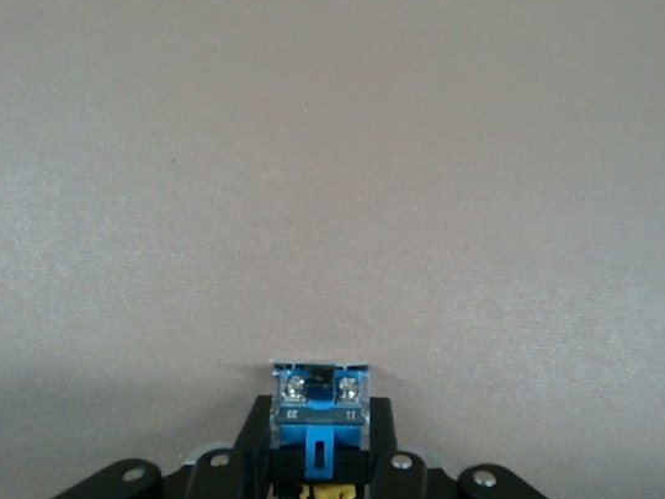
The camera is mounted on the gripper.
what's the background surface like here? Plain, greyish, slightly speckled surface
If you measured straight from the surface at (485, 68) to the spot @ (319, 418) with a ruler, what would you get? Reply in plain English. 161 mm
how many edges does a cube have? A cube has 12 edges.
what depth is the surface at (536, 320) at
Reply in plain English. 179 mm or so.
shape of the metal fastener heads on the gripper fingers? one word Round
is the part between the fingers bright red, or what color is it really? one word Blue
Give the depth of the surface at (124, 126) relative to the camera. Reply in plain English. 197 mm or so.
So how far away from us is the spot @ (319, 418) in this picture? Reply in plain English. Looks like 139 mm.
